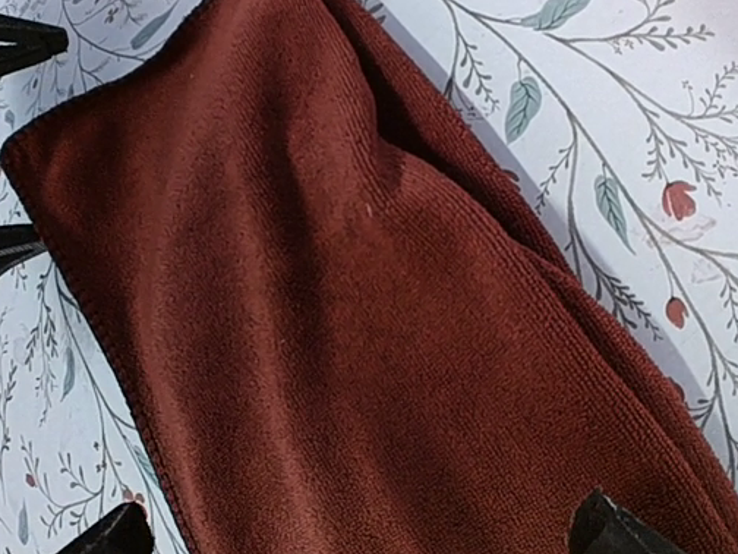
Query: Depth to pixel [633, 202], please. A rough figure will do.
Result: 5 inches
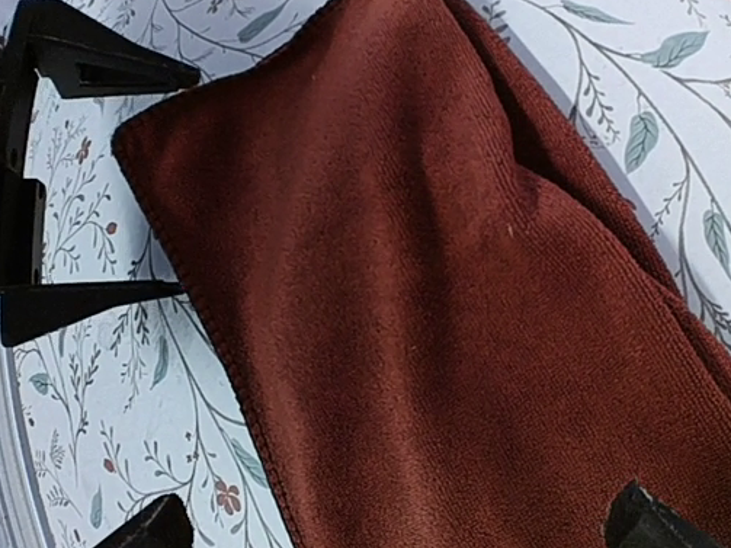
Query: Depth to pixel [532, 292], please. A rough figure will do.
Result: 5 inches
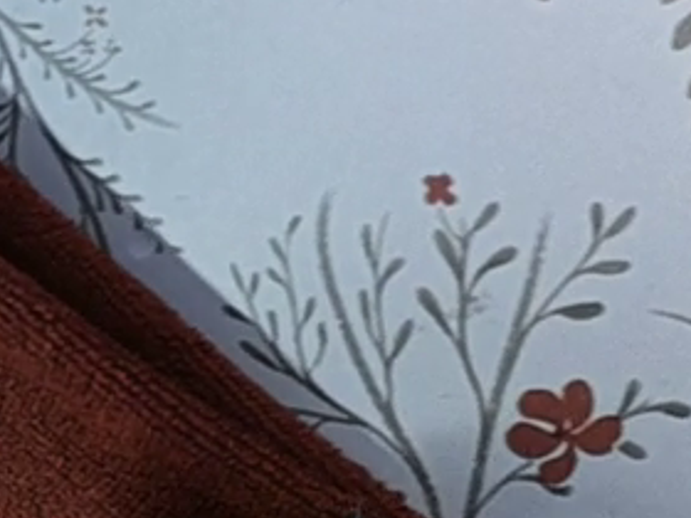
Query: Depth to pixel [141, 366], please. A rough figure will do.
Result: 4 inches
